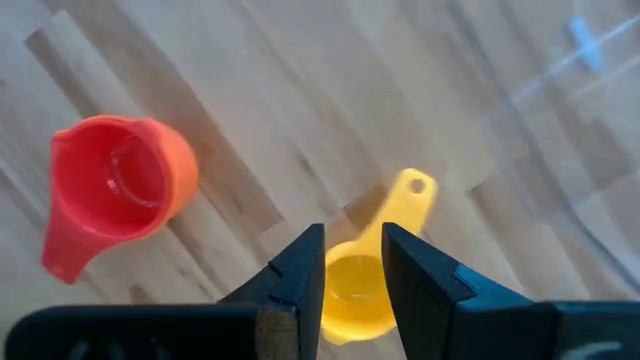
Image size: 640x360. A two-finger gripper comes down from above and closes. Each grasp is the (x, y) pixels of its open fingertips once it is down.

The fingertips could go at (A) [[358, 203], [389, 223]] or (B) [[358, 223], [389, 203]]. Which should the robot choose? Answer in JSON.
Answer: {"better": "A", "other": "too_narrow"}

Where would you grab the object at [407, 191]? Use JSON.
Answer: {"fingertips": [[360, 197], [419, 230]]}

